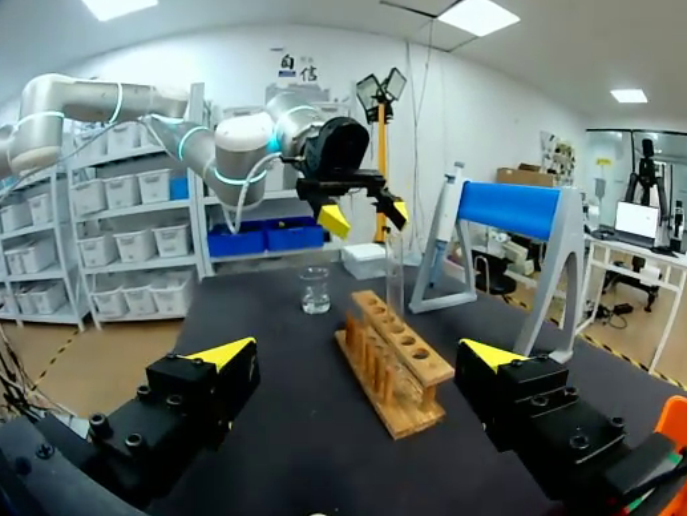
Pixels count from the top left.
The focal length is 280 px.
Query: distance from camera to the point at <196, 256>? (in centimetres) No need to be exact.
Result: About 184 cm from the camera.
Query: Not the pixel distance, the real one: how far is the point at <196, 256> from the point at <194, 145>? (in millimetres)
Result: roughly 1523 mm
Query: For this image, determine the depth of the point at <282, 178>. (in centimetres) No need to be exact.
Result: 192 cm from the camera.
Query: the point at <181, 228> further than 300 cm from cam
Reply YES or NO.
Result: NO
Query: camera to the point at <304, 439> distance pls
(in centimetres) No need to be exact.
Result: The camera is 27 cm from the point at <304, 439>.
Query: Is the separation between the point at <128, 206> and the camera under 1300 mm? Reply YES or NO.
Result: NO
